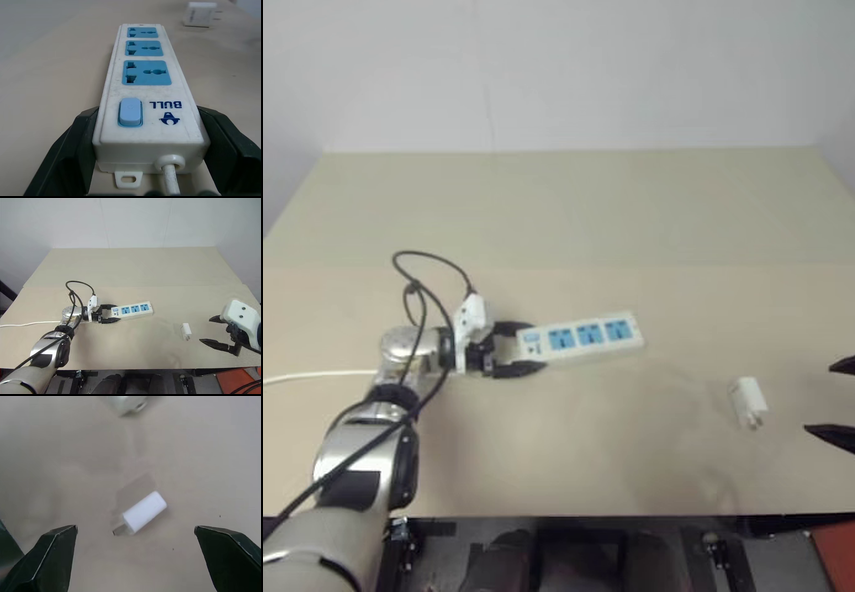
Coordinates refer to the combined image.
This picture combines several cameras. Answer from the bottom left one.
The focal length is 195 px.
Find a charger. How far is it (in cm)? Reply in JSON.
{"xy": [144, 512], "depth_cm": 19.3}
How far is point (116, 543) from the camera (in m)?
0.211
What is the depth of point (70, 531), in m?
0.093
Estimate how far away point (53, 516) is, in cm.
21.1
